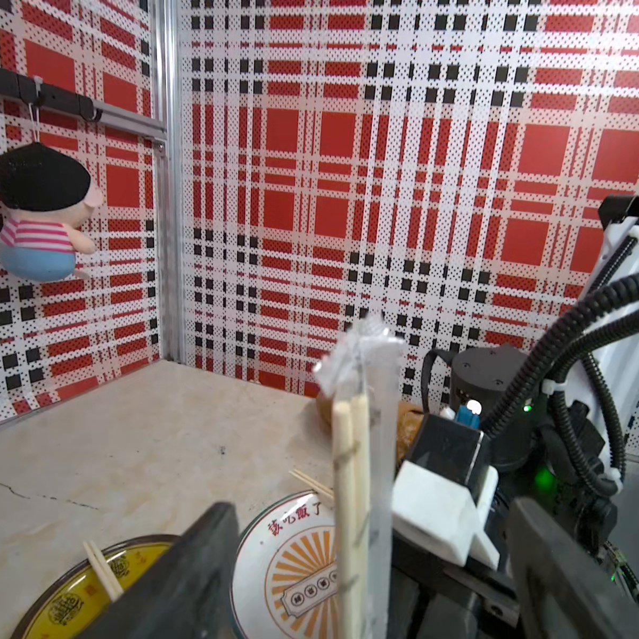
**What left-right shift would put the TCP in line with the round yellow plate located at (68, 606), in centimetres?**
left 26.1 centimetres

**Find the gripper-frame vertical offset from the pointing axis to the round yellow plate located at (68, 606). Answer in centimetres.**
down 26.2 centimetres

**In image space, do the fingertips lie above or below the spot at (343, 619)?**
above

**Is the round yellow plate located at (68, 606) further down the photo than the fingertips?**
yes

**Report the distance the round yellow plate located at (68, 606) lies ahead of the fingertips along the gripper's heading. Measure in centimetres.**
10.9 centimetres

